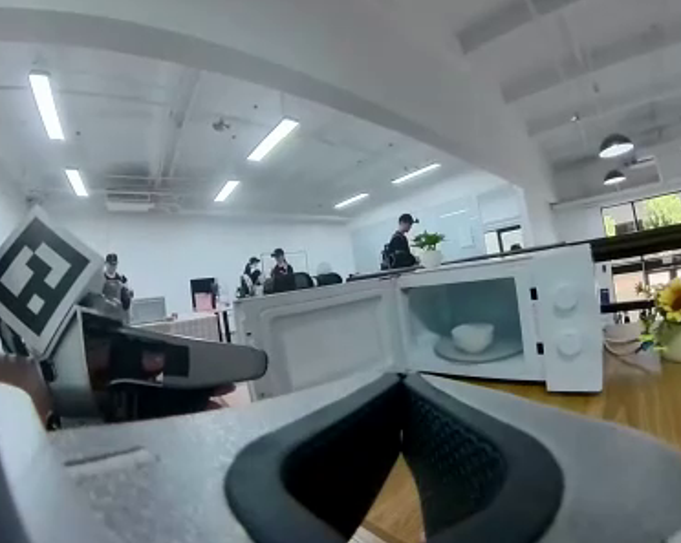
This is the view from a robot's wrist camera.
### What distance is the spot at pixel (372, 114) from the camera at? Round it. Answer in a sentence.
It's roughly 1.8 meters from the lens.

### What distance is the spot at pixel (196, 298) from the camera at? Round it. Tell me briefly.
Maybe 4.1 meters.

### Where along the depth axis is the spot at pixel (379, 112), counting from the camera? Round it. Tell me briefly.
About 1.8 meters.

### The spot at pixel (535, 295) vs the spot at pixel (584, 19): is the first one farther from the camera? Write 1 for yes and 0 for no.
0

